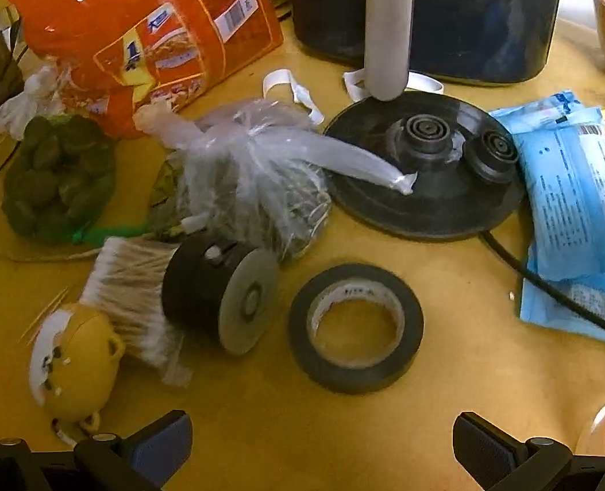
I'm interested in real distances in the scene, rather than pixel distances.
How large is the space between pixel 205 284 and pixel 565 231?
0.209 metres

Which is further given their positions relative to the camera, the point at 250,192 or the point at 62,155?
the point at 62,155

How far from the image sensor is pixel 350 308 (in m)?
0.248

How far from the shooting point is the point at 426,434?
201 millimetres

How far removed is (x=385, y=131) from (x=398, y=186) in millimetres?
76

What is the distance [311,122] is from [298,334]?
151 millimetres

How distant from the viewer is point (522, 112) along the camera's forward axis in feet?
1.019

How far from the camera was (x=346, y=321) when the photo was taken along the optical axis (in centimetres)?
24.3

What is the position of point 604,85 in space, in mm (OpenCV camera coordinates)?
(325, -193, 367)

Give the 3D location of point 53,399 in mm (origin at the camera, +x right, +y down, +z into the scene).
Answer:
(-140, 79, 199)

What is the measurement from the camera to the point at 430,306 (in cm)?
24.2

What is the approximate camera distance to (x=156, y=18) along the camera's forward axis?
28.7 centimetres

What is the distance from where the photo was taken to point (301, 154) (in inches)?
10.29

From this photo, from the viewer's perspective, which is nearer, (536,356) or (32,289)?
(536,356)

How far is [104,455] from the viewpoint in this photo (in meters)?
0.076

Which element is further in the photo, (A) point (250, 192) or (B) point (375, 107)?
(B) point (375, 107)

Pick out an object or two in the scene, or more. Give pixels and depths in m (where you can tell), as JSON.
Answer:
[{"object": "orange snack bag", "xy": [133, 8], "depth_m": 0.270}, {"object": "yellow shiba-face keychain toy", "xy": [69, 364], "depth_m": 0.200}, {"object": "black electrical tape roll", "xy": [357, 327], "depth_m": 0.240}, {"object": "clear plastic bag", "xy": [254, 182]}, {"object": "black cylinder", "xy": [220, 297], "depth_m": 0.200}]

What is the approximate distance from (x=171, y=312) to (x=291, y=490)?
0.111 metres
